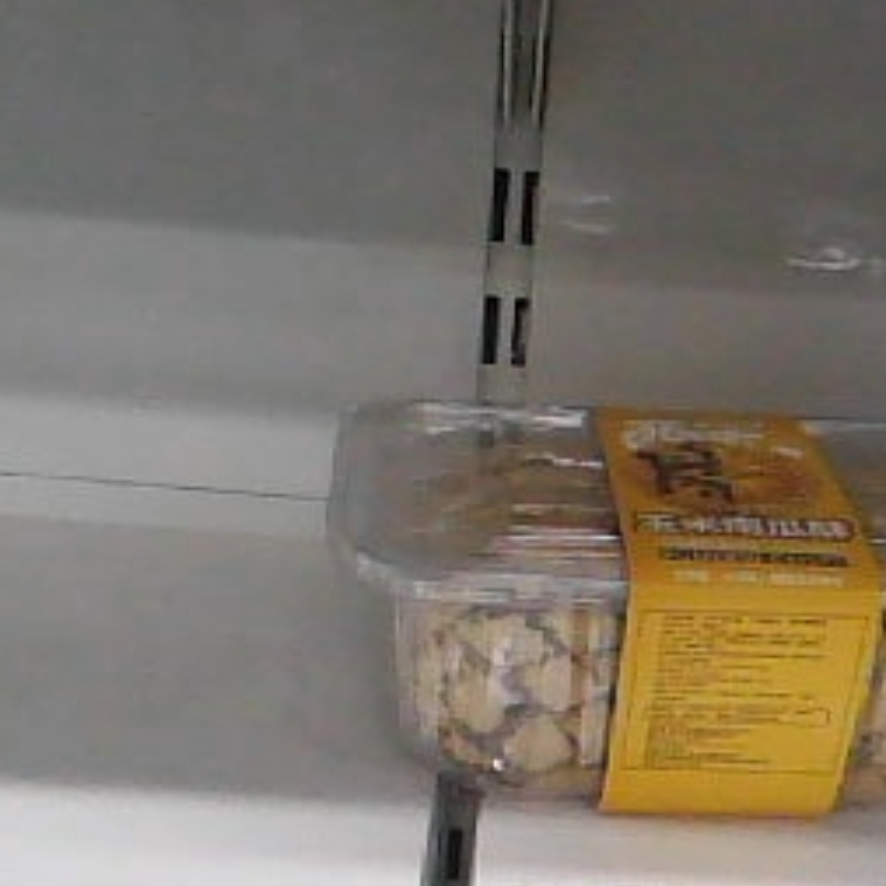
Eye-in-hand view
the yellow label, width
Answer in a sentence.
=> The estimated width of the yellow label is 7.3 cm.
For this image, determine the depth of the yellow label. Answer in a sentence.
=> In camera coordinates, the yellow label has a depth of 49.0 cm.
